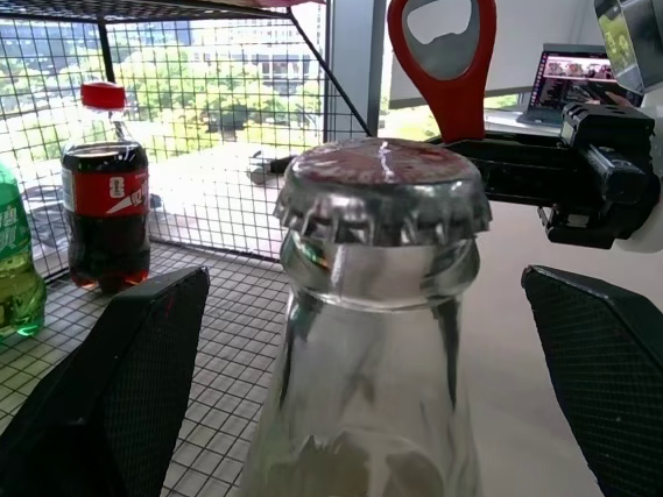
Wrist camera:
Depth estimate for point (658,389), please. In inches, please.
2.5 in
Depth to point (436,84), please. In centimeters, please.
17.4 cm
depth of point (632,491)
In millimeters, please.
66 mm
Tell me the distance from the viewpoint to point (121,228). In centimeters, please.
34.0 cm
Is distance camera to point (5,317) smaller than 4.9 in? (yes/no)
no
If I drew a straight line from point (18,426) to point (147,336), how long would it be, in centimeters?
1.9 cm
